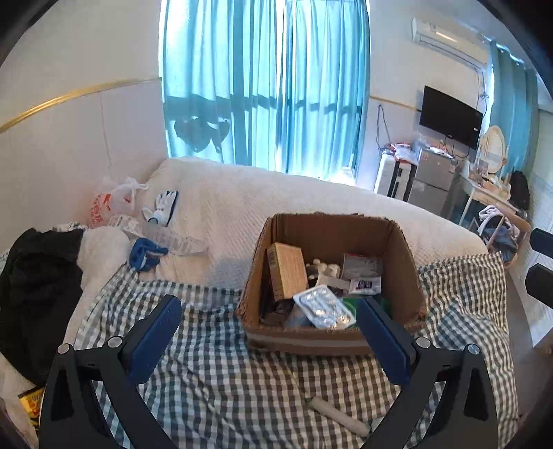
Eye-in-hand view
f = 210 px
Question: At which pixel can you see a checked cloth, and how far away, in centimetres?
Answer: (224, 380), 25.8 centimeters

Question: Point to a tan carton, then give the depth in centimetres.
Answer: (289, 269), 36.9 centimeters

Question: Find a blue cloth. Give the pixel, then the depth in centimetres.
Answer: (143, 254), 45.6 centimeters

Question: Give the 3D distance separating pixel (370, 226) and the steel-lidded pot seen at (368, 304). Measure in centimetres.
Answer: Not found.

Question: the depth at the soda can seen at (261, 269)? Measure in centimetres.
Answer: No soda can visible.

